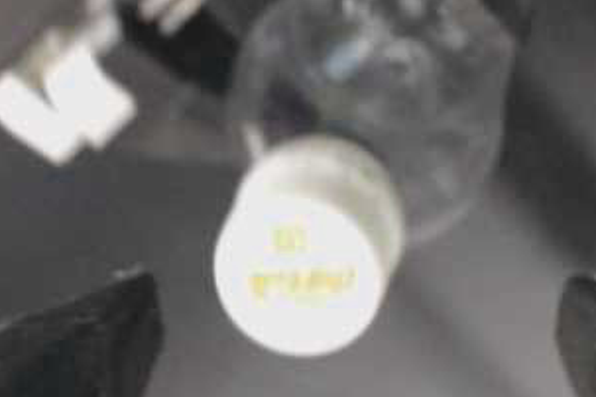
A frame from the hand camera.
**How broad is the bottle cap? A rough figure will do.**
about 0.03 m

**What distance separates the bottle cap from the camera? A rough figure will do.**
about 0.23 m

